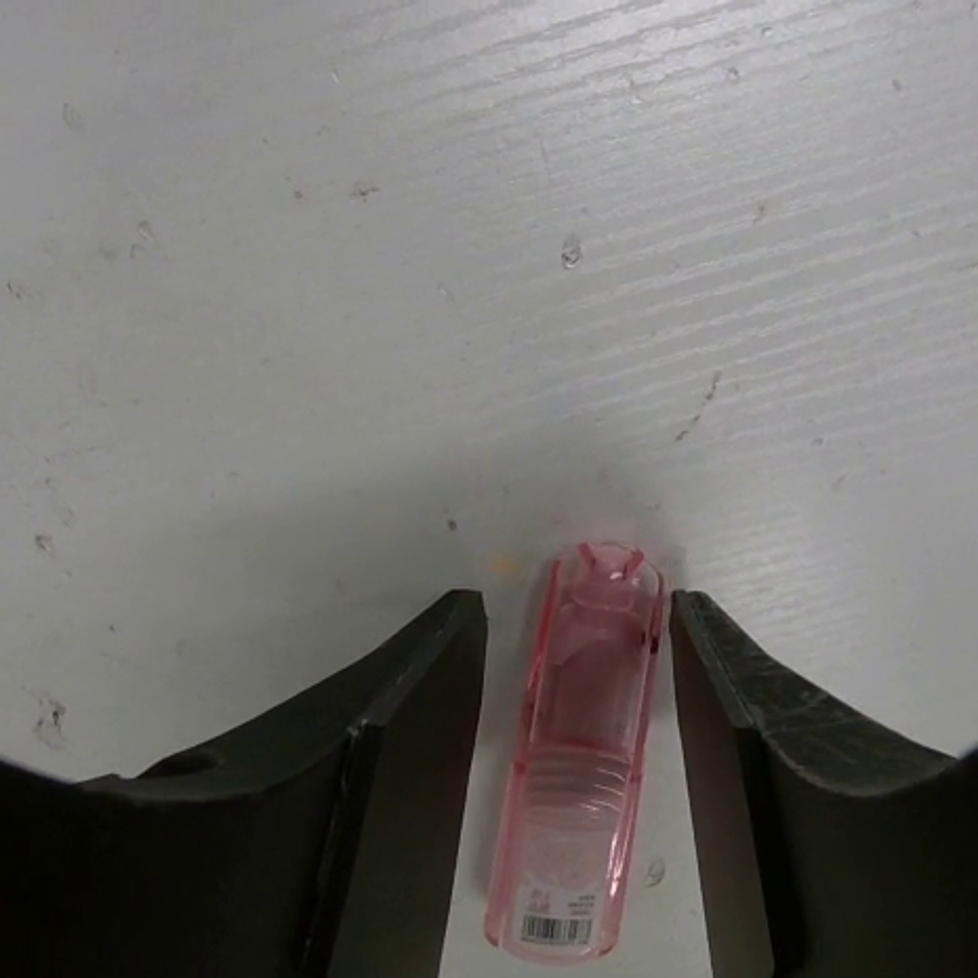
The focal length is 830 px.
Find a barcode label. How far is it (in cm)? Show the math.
Position in the image: (543, 930)
Endpoints: (521, 928), (589, 934)
Span in pixels = sqrt((589 - 521)^2 + (934 - 928)^2) = 68 px
Actual span: about 1.3 cm
Distance = focal length * actual span / span in pixels = 830 * 1.3 / 68 = 15.9 cm
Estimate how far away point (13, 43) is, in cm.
12.3
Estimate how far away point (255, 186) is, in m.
0.130
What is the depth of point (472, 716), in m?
0.135
